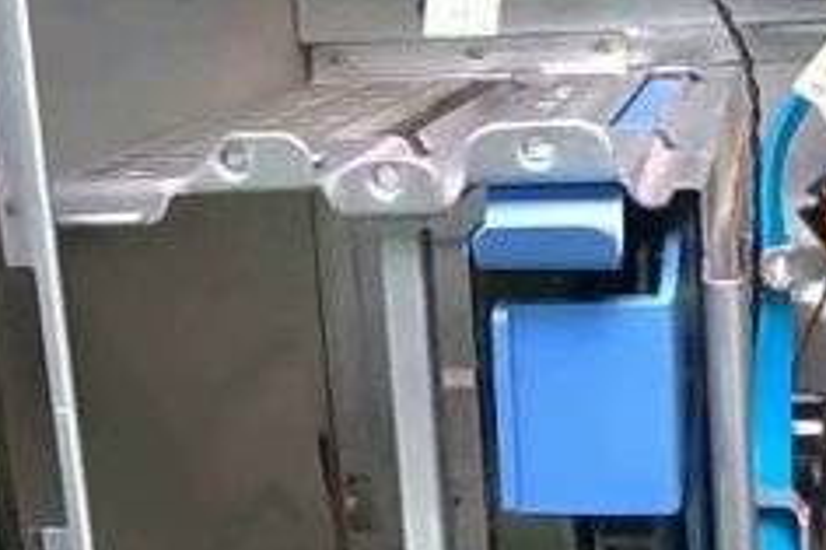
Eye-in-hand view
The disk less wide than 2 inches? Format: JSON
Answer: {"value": true}
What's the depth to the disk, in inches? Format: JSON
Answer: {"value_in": 6}
